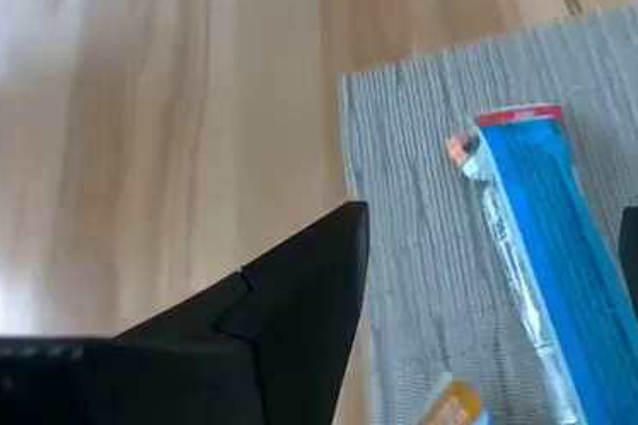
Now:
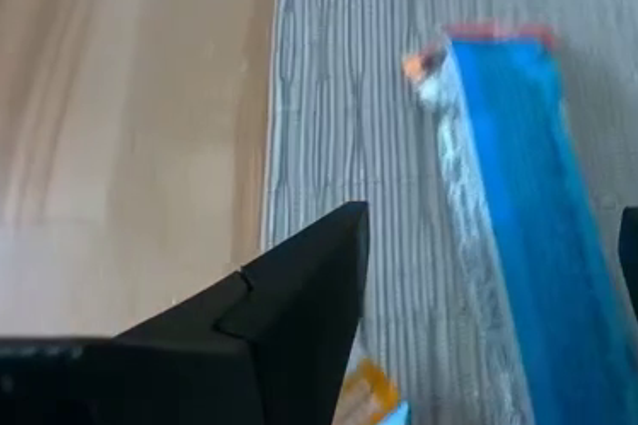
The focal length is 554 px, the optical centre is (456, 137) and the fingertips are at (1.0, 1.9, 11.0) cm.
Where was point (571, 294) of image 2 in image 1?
[599, 316]
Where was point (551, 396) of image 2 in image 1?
[597, 394]
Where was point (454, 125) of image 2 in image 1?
[493, 192]
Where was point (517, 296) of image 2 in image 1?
[558, 319]
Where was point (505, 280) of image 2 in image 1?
[547, 307]
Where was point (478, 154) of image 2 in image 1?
[517, 215]
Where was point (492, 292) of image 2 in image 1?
[538, 318]
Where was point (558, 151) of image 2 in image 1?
[574, 205]
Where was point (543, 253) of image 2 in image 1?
[573, 285]
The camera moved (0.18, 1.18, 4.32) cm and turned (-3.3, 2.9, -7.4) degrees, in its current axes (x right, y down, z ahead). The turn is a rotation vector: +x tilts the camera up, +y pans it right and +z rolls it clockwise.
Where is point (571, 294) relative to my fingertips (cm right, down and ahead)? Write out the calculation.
Match in image 1: (599, 316)
Lens distortion: small
With the camera's turn undone = (599, 316) rotated by (3.3, -2.9, 7.4) degrees = (546, 294)
Shift in x = 546 - 571 = -25 px
Pixels from centre = 546 - 456 = 90 px
Depth = (focal length * move right - pixels from centre * move ahead) / shift = (554 * 0.18 - 90 * 4.32) / (-25) = (99.72 - 388.8) / (-25) = -289.08 / (-25) = 11.6 cm
Right of the camera = (x - centre x) * depth / focal length = (571 - 456) * 11.6 / 554 = 2.4 cm
Down from the camera = (y - centre y) * depth / focal length = (294 - 137) * 11.6 / 554 = 3.3 cm
From the fingertips = (right, down, depth) - fingertips = (2.4, 3.3, 11.6) - (1.0, 1.9, 11.0) = (1.4, 1.4, 0.6) cm
Is that point where the fingertips would close? maybe
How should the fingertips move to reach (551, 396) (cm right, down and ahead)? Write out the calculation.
Match in image 1: (597, 394)
Lens distortion: small
With the camera's turn undone = (597, 394) rotated by (3.3, -2.9, 7.4) degrees = (534, 367)
Shift in y = 367 - 396 = -29 px
Pixels from centre = 367 - 137 = 230 px
Depth = (focal length * move down - pixels from centre * move ahead) / shift = (554 * 1.18 - 230 * 4.32) / (-29) = (653.72 - 993.6) / (-29) = -339.88 / (-29) = 11.7 cm
Right of the camera = (x - centre x) * depth / focal length = (551 - 456) * 11.7 / 554 = 2.0 cm
Down from the camera = (y - centre y) * depth / focal length = (396 - 137) * 11.7 / 554 = 5.5 cm
From the fingertips = (right, down, depth) - fingertips = (2.0, 5.5, 11.7) - (1.0, 1.9, 11.0) = (1.0, 3.6, 0.7) cm
Is that point where the fingertips would close? no
